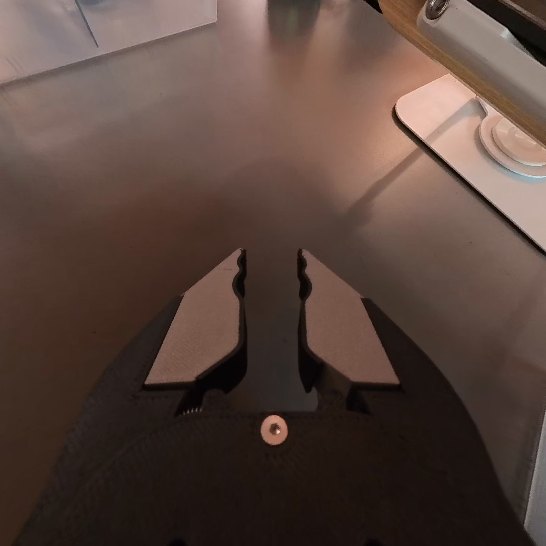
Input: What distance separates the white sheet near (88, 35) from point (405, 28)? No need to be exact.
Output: My estimate is 27cm.
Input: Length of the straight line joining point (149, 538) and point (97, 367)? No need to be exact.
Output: ~13cm
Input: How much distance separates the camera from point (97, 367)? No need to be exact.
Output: I'd say 14cm.
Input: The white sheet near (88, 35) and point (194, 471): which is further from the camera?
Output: The white sheet near (88, 35) is further.
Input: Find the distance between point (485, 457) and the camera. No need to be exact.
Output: 5cm.
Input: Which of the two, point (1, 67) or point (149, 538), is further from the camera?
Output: It's point (1, 67).
